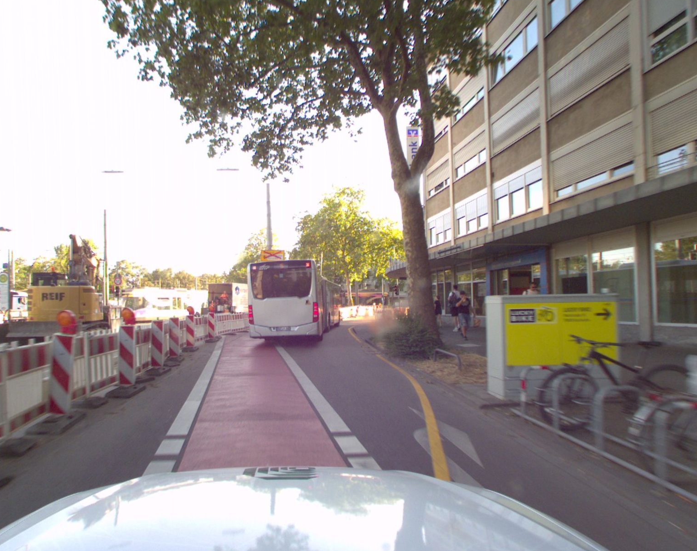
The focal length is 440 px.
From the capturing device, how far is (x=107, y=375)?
689 centimetres

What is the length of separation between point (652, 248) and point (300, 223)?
131ft

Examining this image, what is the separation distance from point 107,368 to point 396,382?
5.29 metres

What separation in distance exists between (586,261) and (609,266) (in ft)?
3.13

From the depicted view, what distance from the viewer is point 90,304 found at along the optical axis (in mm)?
15677

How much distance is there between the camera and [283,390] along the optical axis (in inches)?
301

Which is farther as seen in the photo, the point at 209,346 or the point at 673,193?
the point at 209,346

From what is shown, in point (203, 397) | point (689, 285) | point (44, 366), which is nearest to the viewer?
point (44, 366)

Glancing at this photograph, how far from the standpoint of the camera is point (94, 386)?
5.26 meters

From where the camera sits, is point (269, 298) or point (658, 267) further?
point (269, 298)

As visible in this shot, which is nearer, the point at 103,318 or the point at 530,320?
the point at 530,320

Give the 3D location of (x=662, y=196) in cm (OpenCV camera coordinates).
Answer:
(595, -147, 996)

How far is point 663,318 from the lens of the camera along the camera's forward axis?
41.2 ft

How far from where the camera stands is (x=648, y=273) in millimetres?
12667

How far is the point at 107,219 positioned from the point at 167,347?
22.5 m

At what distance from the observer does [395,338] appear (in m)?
12.1

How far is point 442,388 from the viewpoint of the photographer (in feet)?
26.9

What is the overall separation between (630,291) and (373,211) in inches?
1494

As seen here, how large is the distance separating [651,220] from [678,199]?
8.40 ft

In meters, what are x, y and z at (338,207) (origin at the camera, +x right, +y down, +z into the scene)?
(-1.36, -6.64, 45.44)

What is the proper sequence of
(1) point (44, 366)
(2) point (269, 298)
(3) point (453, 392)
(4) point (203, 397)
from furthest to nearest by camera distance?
(2) point (269, 298)
(3) point (453, 392)
(4) point (203, 397)
(1) point (44, 366)

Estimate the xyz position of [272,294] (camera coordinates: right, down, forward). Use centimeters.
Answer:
(-270, 64, 1494)

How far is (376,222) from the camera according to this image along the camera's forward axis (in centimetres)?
4789
